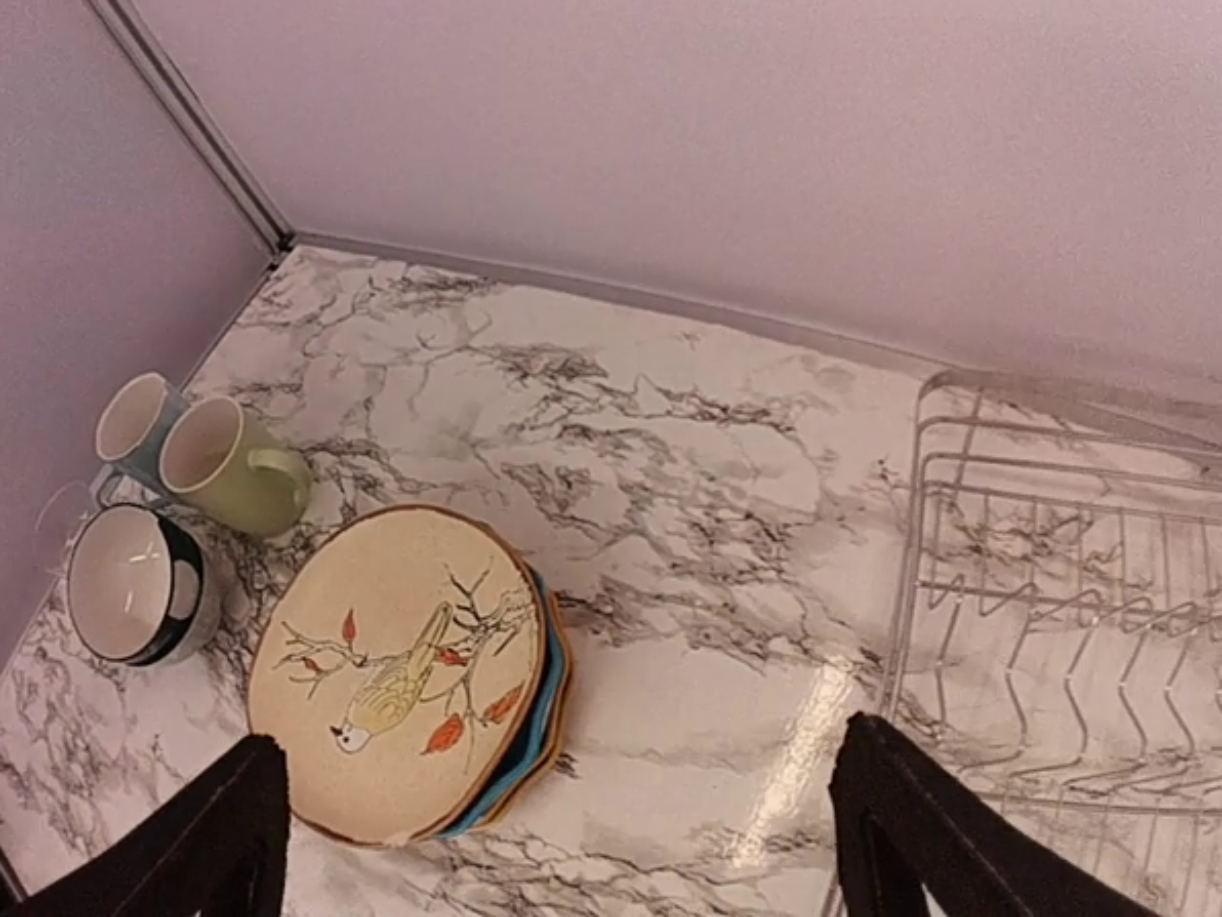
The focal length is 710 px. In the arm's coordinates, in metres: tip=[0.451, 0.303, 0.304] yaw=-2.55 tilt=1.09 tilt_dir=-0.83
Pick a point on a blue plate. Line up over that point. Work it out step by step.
Blue plate: at (521, 753)
Where the gripper would land: (716, 827)
Gap right in the picture ≈ -0.086 m
Gap up in the picture ≈ 0.040 m
Picture right, in the arm's axes = (cos(yaw), sin(yaw)) = (cos(-2.55), sin(-2.55)) = (-0.830, -0.558)
Picture up, in the arm's axes = (-sin(yaw), cos(yaw)) = (0.558, -0.830)
Move = gap right * picture right + gap up * picture up = -0.086 * (-0.830, -0.558) + 0.040 * (0.558, -0.830) = (0.094, 0.015) m
Goal = tip + move = (0.451, 0.303) + (0.094, 0.015) = (0.545, 0.318) m
Distance to move = sqrt(0.094^2 + 0.015^2) = 0.095 m
Already lined up (within 0.02 m)? 0.095 >= 0.02, so no
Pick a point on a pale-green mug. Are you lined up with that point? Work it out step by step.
Pale-green mug: at (226, 466)
Where the gripper would land: (716, 827)
Gap right in the picture ≈ -0.287 m
Gap up in the picture ≈ 0.223 m
Picture right, in the arm's axes = (cos(yaw), sin(yaw)) = (cos(-2.55), sin(-2.55)) = (-0.830, -0.558)
Picture up, in the arm's axes = (-sin(yaw), cos(yaw)) = (0.558, -0.830)
Move = gap right * picture right + gap up * picture up = -0.287 * (-0.830, -0.558) + 0.223 * (0.558, -0.830) = (0.363, -0.025) m
Goal = tip + move = (0.451, 0.303) + (0.363, -0.025) = (0.814, 0.278) m
Distance to move = sqrt(0.363^2 + (-0.025)^2) = 0.364 m
Lined up (within 0.02 m)? 0.364 >= 0.02, so no
